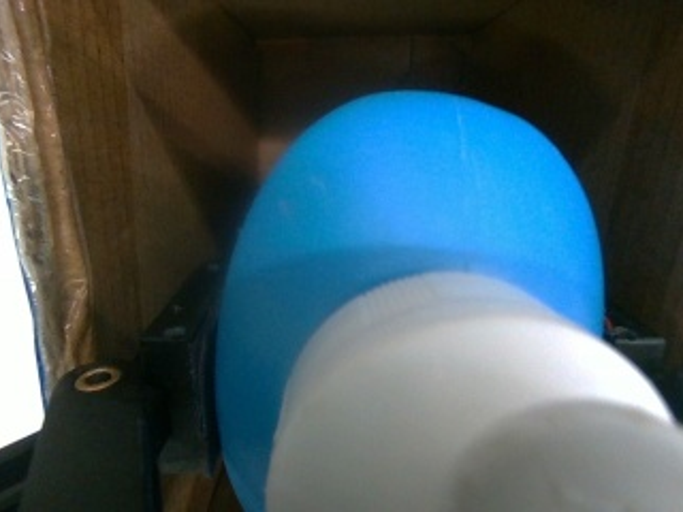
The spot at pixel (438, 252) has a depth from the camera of 7.7 centimetres.
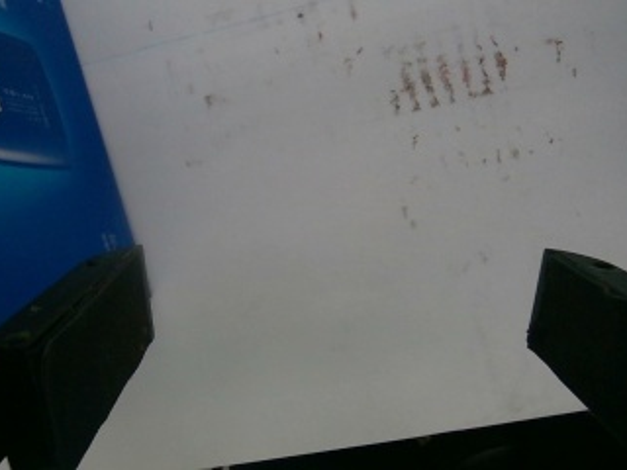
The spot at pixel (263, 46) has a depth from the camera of 26.3 centimetres.
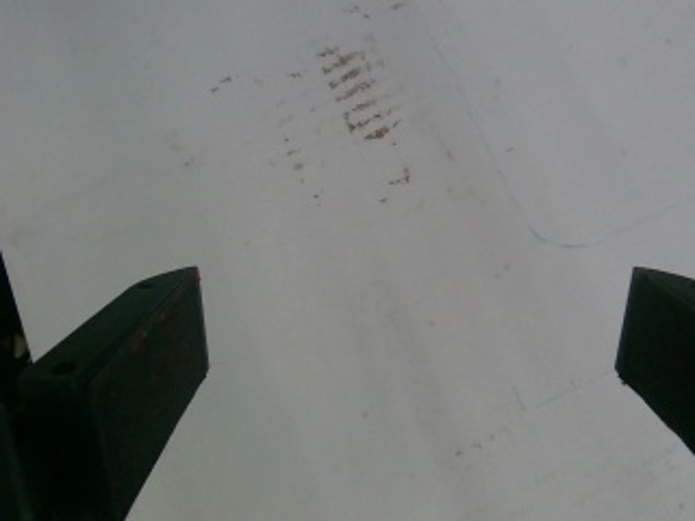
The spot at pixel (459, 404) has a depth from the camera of 27.0 centimetres.
